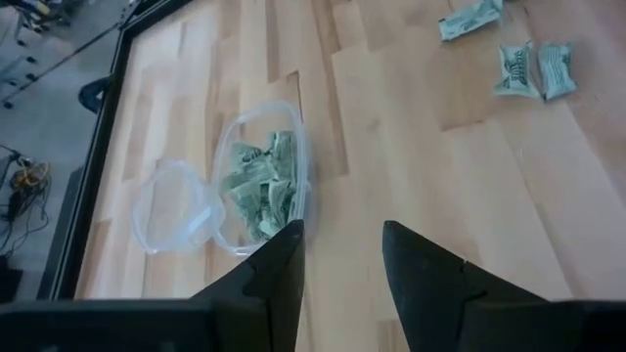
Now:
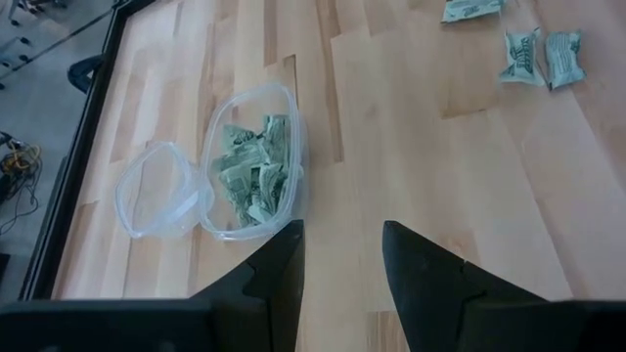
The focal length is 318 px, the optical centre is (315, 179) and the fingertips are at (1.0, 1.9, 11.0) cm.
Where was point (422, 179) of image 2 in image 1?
[424, 188]
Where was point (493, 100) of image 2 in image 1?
[491, 112]
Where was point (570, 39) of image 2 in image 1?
[561, 52]
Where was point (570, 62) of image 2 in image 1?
[562, 73]
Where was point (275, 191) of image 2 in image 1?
[284, 206]
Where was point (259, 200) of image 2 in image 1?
[269, 216]
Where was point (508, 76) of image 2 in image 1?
[503, 89]
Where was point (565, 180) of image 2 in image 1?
[562, 187]
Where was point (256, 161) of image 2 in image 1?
[265, 177]
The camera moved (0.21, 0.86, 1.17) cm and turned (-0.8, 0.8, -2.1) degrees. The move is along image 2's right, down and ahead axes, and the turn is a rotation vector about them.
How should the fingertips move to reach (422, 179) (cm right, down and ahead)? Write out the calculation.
Same point in image 1: (424, 188)
Lens distortion: small
With the camera's turn undone = (424, 188) rotated by (0.8, -0.8, 2.1) degrees = (419, 187)
Disparity in y = 187 − 179 = 8 px, too small to triangulate
Depth by eye ≈ 25.1 cm
Right of the camera = (x − centre x) × depth ÷ focal length = (422 − 315) × 25.1 ÷ 318 = 8.4 cm
Down from the camera = (y − centre y) × depth ÷ focal length = (179 − 179) × 25.1 ÷ 318 = 0.0 cm
Offset = (right, down, depth) − fingertips = (8.4, 0.0, 25.1) − (1.0, 1.9, 11.0) = (7.4, -1.9, 14.1) cm
Between the fingers? no
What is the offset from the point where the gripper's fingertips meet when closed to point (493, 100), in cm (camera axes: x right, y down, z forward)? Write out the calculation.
Same point in image 1: (491, 112)
Lens distortion: small
With the camera's turn undone = (491, 112) rotated by (0.8, -0.8, 2.1) degrees = (488, 114)
Disparity in y = 114 − 100 = 14 px
Pixels from centre = 114 − 179 = -65 px
Depth = (focal length × move down − pixels from centre × move ahead) ÷ disparity = (318 × 0.86 − (-65) × 1.17) ÷ 14 = (273.48 − (-76.05)) ÷ 14 = 349.53 ÷ 14 = 25.0 cm
Right of the camera ≈ 14.2 cm
Down from the camera ≈ -6.2 cm
Offset = (right, down, depth) − fingertips = (14.2, -6.2, 25.0) − (1.0, 1.9, 11.0) = (13.2, -8.1, 14.0) cm
Between the fingers? no
